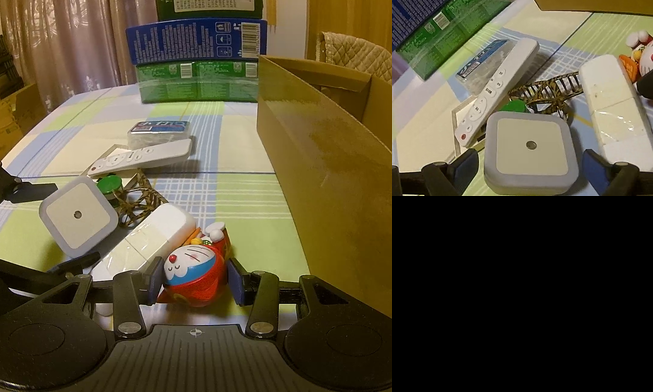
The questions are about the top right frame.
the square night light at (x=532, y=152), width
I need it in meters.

0.060 meters

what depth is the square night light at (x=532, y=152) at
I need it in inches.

5.7 inches

